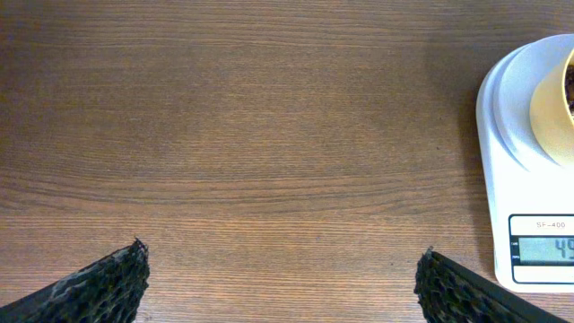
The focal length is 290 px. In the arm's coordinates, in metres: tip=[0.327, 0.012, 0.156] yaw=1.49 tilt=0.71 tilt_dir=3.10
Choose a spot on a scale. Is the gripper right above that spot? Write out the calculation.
Scale: at (529, 215)
Where the gripper would land: (292, 247)
Gap right in the picture ≈ 0.197 m
Gap up in the picture ≈ 0.026 m
Picture right, in the arm's axes = (cos(yaw), sin(yaw)) = (cos(1.49), sin(1.49)) = (0.081, 0.997)
Picture up, in the arm's axes = (-sin(yaw), cos(yaw)) = (-0.997, 0.081)
Move = gap right × picture right + gap up × picture up = 0.197 × (0.081, 0.997) + 0.026 × (-0.997, 0.081) = (-0.010, 0.199) m
Target = tip + move = (0.327, 0.012) + (-0.010, 0.199) = (0.317, 0.211) m
Distance to move = √((-0.010)² + 0.199²) = 0.199 m
Lined up (within 0.02 m)? 0.199 ≥ 0.02, so no
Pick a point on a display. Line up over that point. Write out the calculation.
Display: at (545, 249)
Where the gripper would land: (292, 247)
Gap right in the picture ≈ 0.207 m
Gap up in the picture ≈ -0.001 m
Picture right, in the arm's axes = (cos(yaw), sin(yaw)) = (cos(1.49), sin(1.49)) = (0.081, 0.997)
Picture up, in the arm's axes = (-sin(yaw), cos(yaw)) = (-0.997, 0.081)
Move = gap right × picture right + gap up × picture up = 0.207 × (0.081, 0.997) + (-0.001) × (-0.997, 0.081) = (0.018, 0.206) m
Target = tip + move = (0.327, 0.012) + (0.018, 0.206) = (0.345, 0.218) m
Distance to move = √(0.018² + 0.206²) = 0.207 m
Lined up to begin with (within 0.02 m)? 0.207 ≥ 0.02, so no
